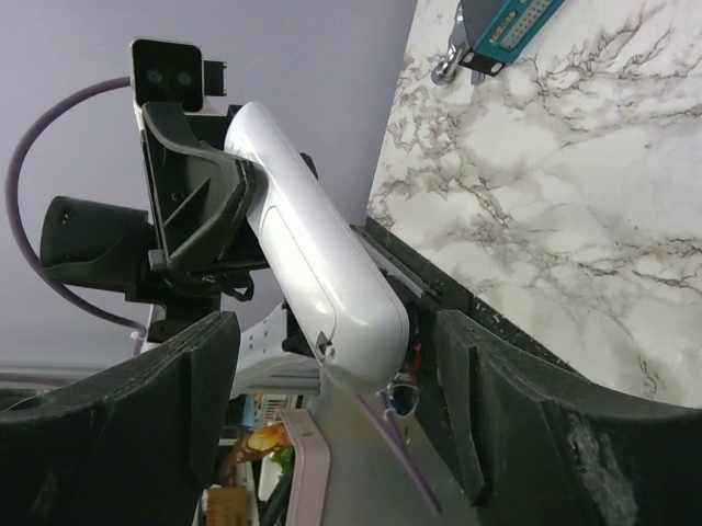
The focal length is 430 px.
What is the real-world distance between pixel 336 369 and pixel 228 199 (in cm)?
8.5

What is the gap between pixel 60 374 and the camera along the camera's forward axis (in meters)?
0.657

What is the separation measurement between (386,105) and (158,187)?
0.523 m

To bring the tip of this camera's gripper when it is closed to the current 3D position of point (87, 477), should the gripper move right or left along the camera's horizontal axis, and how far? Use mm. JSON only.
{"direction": "left", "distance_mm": 34}

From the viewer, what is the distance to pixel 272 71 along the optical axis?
0.622 m

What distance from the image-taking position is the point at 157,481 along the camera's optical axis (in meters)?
0.086

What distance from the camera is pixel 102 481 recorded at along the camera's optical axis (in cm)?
6.8

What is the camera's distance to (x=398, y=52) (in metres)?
0.657

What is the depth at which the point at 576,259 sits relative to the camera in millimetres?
300

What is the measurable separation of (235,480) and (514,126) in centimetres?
255.3

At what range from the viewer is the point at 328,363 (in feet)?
0.460

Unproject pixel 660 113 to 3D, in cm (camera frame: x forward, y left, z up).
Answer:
(25.6, -18.4, 9.1)

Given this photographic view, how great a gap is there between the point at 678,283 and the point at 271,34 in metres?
0.581

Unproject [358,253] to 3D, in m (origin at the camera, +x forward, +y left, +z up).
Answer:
(0.142, -0.001, 0.004)

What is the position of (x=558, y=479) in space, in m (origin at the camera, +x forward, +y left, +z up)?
(0.062, -0.030, -0.031)

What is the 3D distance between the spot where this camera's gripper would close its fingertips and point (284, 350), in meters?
0.304

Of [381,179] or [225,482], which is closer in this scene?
[381,179]

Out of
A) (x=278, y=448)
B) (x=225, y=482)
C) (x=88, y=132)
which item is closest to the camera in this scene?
(x=88, y=132)

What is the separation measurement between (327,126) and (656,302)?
53.2 centimetres

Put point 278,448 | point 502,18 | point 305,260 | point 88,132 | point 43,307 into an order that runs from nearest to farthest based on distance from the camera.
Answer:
point 305,260 → point 502,18 → point 88,132 → point 43,307 → point 278,448

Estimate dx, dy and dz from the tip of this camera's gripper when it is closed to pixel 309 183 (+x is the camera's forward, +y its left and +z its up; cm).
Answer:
(1.4, 1.1, 5.1)

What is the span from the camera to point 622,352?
0.855ft

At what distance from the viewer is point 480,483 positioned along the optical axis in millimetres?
99

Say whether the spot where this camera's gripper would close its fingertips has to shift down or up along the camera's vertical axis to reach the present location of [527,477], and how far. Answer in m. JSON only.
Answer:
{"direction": "down", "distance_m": 0.017}

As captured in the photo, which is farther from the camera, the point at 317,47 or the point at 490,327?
the point at 317,47

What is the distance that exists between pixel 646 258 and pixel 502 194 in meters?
0.148

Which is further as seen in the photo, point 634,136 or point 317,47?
point 317,47
